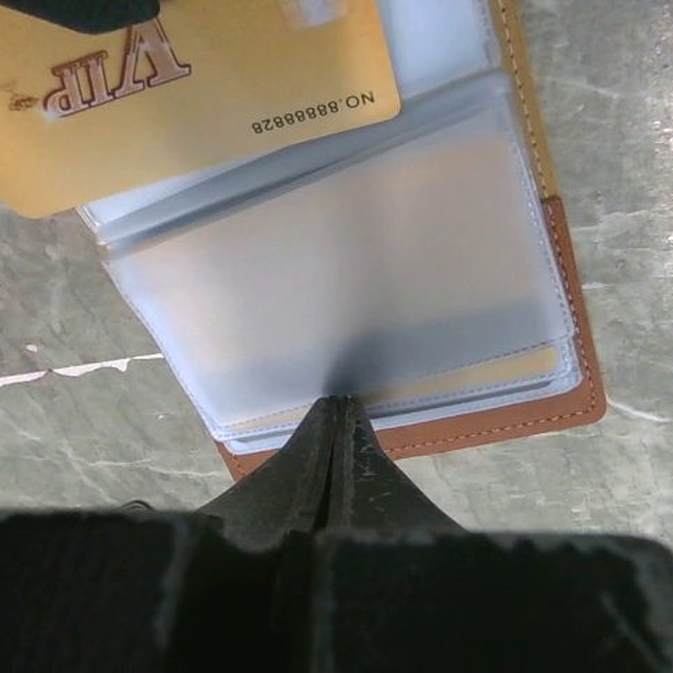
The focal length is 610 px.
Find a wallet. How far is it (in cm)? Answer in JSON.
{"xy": [345, 265], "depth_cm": 13.0}
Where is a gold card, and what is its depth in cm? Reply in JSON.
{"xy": [73, 115], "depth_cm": 10.9}
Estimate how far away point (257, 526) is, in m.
0.073
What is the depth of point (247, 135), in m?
0.115
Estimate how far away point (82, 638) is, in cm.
3.0
